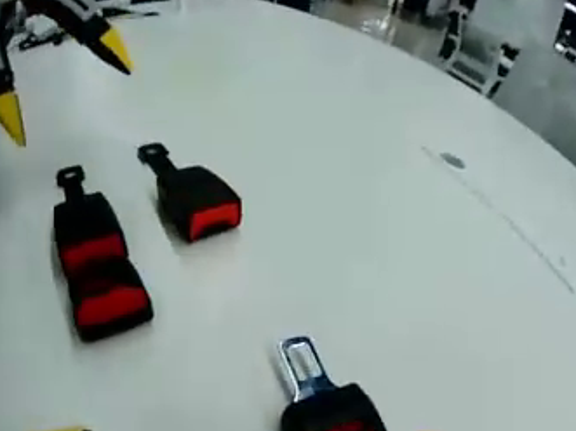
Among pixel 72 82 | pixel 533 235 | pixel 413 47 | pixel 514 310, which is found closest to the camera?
pixel 514 310

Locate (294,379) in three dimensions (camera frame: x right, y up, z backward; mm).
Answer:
(6, -100, -211)

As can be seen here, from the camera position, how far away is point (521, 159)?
25.52 inches

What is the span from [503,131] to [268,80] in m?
0.560

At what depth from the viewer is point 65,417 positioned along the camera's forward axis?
0.159 meters

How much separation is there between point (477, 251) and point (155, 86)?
1.652ft

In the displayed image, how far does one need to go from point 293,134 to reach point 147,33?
0.640m

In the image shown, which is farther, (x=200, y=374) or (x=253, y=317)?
(x=253, y=317)

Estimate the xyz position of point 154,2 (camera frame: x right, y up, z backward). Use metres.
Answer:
(-0.524, 0.955, -1.337)

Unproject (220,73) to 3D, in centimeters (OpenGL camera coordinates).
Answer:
(-11.0, 25.3, -61.1)

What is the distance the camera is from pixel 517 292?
0.329 meters

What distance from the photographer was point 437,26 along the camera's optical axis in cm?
427.5

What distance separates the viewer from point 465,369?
0.245m

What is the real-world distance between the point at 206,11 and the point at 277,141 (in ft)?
3.405

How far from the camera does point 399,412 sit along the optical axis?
0.684 feet

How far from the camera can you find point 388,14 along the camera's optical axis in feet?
14.993

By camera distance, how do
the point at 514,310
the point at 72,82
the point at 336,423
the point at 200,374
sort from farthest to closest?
the point at 72,82, the point at 514,310, the point at 200,374, the point at 336,423

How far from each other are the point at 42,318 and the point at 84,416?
8.0cm

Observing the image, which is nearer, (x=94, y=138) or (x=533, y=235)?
(x=94, y=138)

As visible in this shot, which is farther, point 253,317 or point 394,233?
point 394,233

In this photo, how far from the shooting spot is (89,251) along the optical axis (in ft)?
0.732

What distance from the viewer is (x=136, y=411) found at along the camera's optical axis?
0.575ft
